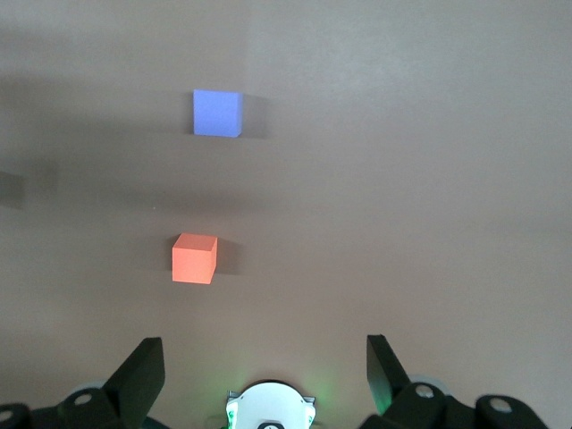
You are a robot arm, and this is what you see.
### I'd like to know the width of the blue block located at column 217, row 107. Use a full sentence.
The blue block located at column 217, row 107 measures 6.5 cm across.

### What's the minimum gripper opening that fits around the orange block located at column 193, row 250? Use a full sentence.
The orange block located at column 193, row 250 measures 6.8 cm across.

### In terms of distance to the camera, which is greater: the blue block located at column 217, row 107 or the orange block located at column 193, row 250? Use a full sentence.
Depth comparison of the blue block located at column 217, row 107 and the orange block located at column 193, row 250: the farther is the orange block.

